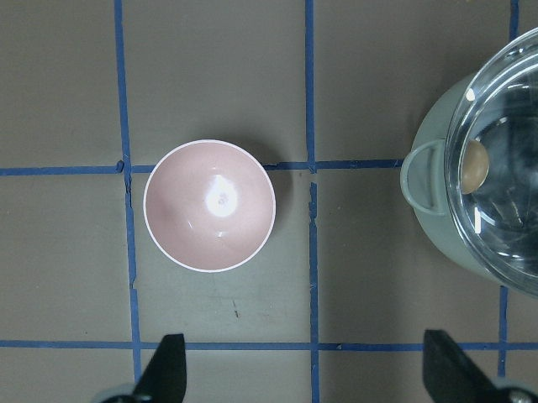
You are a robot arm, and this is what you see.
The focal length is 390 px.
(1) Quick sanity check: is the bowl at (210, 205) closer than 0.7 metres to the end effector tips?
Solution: Yes.
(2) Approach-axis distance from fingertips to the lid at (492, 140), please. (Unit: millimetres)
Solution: Around 285 millimetres.
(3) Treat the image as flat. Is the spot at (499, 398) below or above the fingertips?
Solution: Below.
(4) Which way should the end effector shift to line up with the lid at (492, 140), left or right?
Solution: Right.
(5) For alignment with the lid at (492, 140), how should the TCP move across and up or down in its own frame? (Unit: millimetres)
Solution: 235 millimetres right; 98 millimetres up.
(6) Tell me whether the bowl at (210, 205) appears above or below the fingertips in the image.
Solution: Above.
